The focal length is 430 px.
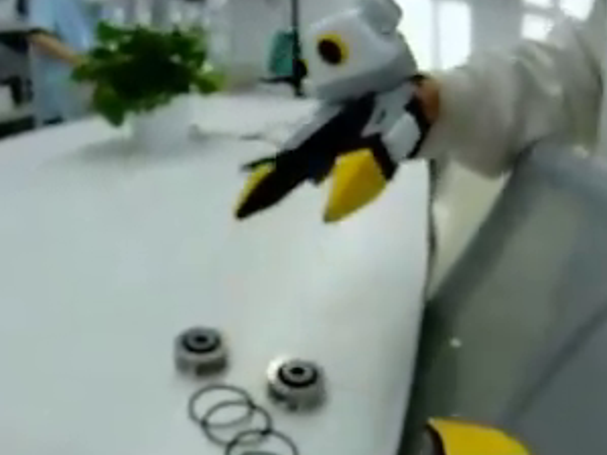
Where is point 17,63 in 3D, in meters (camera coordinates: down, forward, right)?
(-1.201, 2.403, -1.953)

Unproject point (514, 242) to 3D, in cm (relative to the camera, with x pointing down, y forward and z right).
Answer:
(1.2, 34.1, 18.5)

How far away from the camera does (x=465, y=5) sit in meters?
4.312

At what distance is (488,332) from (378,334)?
0.327 feet

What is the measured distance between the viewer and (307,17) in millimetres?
4860

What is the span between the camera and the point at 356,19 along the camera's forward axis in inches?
11.39

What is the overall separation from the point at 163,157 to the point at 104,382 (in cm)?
68.0

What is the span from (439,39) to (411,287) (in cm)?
486.5

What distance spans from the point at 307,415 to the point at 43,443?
0.175m

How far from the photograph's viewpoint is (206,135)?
1105 millimetres

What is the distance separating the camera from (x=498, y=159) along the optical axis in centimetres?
36.2

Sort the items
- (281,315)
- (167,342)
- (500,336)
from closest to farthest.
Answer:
(500,336)
(167,342)
(281,315)

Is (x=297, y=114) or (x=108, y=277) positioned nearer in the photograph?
(x=108, y=277)

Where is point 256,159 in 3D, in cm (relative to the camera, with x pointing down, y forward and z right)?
(-14.1, 88.7, -9.5)

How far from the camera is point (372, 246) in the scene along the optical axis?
1.746 feet

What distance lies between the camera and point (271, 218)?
1.935 ft

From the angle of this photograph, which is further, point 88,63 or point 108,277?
point 88,63

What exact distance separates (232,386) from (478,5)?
206.73 inches

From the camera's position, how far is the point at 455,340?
1.163 feet

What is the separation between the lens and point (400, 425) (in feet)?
0.896

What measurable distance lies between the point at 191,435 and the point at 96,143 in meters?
0.961

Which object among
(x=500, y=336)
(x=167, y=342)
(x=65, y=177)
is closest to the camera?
(x=500, y=336)

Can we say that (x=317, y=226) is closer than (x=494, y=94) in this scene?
No
